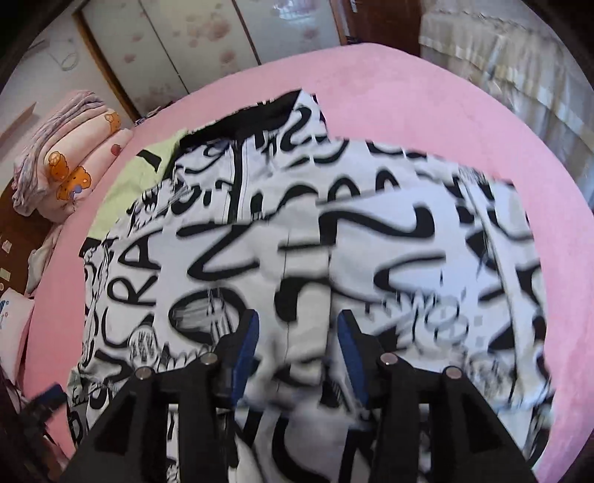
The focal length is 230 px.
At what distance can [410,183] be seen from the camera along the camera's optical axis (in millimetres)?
211

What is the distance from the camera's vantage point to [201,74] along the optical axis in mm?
1360

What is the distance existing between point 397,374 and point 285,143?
0.978ft

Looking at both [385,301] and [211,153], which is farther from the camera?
[211,153]

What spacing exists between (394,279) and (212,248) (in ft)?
0.60

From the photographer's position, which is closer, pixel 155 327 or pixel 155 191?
pixel 155 327

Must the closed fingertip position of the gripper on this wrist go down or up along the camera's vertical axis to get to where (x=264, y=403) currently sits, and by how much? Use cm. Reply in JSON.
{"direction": "down", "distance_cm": 7.2}

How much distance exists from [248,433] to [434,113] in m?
0.50

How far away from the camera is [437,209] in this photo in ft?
0.62

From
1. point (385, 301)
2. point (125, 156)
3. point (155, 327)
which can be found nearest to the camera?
point (385, 301)

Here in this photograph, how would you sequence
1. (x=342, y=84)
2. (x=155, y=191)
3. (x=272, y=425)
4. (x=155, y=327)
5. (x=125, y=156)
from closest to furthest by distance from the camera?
(x=272, y=425) < (x=155, y=327) < (x=155, y=191) < (x=342, y=84) < (x=125, y=156)

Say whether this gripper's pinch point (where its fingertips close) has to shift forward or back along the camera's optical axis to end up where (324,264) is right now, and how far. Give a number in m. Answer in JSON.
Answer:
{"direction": "forward", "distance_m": 0.061}

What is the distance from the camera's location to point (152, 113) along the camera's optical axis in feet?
4.37

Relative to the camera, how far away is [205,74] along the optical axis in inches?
53.70

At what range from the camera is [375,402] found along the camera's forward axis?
0.06 meters

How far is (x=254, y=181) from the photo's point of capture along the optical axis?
11.03 inches

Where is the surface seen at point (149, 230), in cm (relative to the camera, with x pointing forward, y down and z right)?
(26.7, -3.5, -20.9)

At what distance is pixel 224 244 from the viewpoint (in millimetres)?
232

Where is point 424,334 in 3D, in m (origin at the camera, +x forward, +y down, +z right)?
(0.145, 0.059, 0.095)

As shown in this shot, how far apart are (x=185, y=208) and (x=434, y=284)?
30.6 cm

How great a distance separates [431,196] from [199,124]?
0.64m

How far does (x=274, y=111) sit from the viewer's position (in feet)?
1.08

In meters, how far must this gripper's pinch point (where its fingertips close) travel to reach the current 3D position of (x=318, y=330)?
0.04

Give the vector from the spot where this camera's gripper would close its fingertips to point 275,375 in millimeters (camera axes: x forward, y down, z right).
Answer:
(20, 51, -18)

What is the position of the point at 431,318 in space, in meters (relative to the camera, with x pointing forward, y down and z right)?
(0.148, 0.049, 0.102)

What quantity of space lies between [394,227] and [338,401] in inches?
6.00

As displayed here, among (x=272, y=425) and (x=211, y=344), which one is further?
(x=211, y=344)
